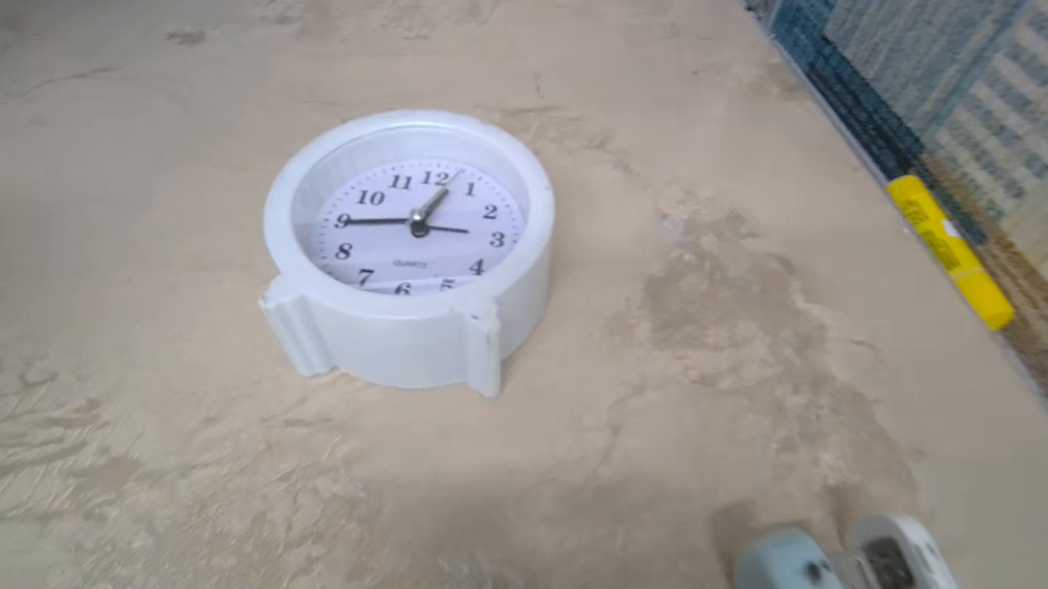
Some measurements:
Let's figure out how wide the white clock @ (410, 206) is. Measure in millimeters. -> Roughly 99 millimeters.
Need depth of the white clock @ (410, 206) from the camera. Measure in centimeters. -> Roughly 20.8 centimeters.
